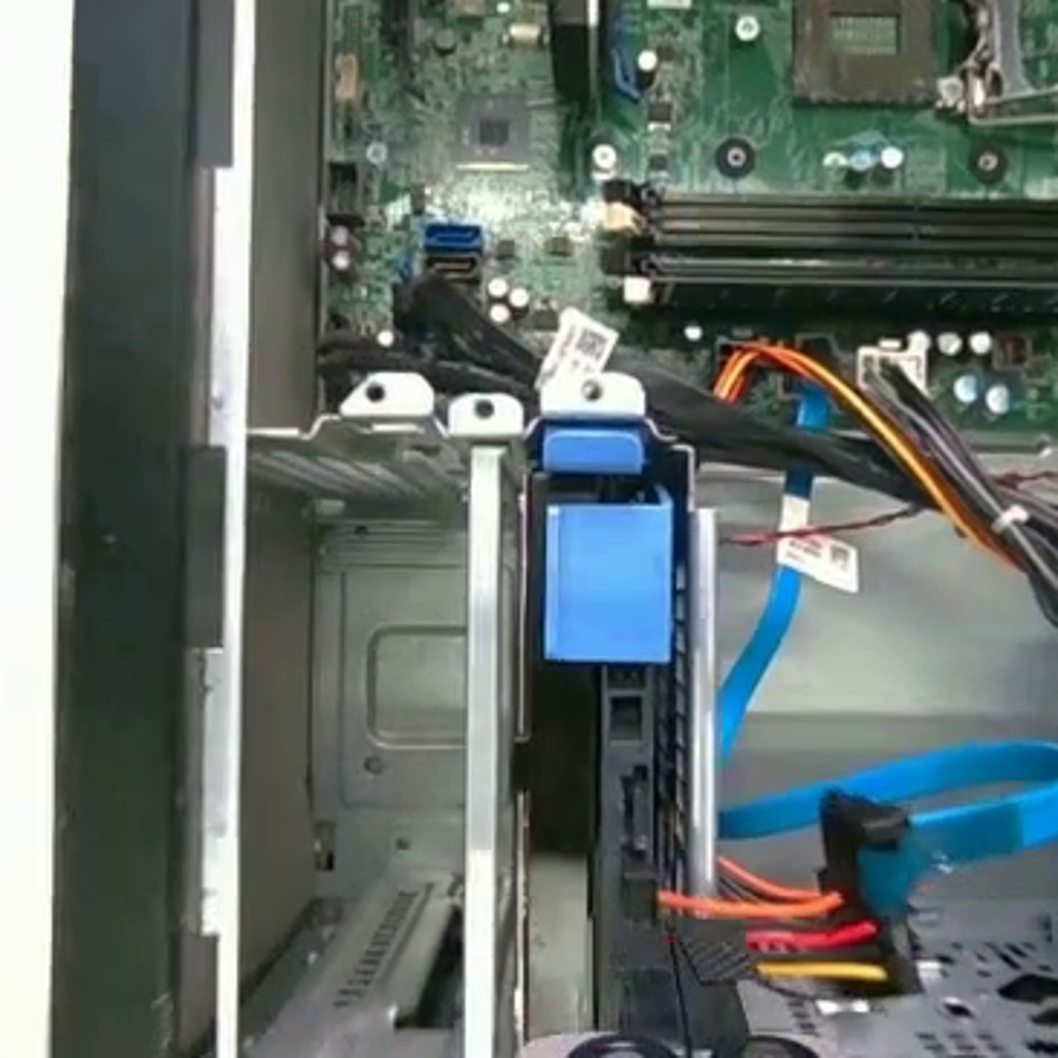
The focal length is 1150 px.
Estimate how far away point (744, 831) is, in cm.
24.2
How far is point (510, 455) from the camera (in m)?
0.198
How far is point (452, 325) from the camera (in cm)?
28.1
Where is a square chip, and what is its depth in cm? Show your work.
Location: (859, 18)
Edges: (796, 36), (932, 36)
Apparent span = 932 - 796 = 136 px
True span ≈ 4.0 cm
Distance from the camera = focal length * true span / apparent span = 1150 * 4.0 / 136 = 33.8 cm
